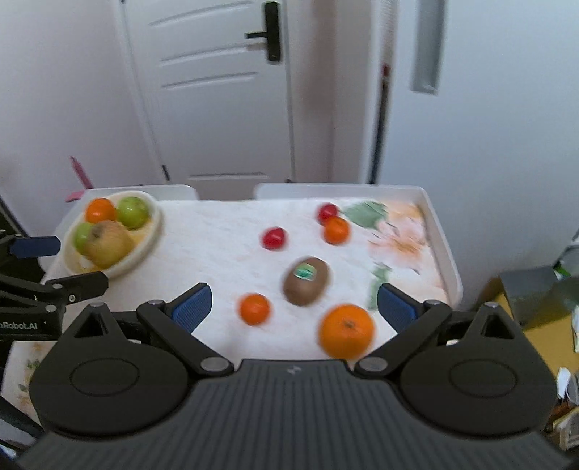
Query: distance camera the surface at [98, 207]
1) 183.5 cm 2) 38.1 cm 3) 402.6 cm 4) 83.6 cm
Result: 2)
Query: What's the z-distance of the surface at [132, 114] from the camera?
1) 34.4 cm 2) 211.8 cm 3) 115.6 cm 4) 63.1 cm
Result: 3)
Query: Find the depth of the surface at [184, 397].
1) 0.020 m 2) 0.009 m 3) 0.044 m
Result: 3)
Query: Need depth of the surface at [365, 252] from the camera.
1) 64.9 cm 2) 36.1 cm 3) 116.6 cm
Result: 2)
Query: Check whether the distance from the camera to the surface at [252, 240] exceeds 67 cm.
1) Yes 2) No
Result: 2)
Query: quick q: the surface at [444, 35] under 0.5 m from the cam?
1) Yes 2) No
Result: 1)
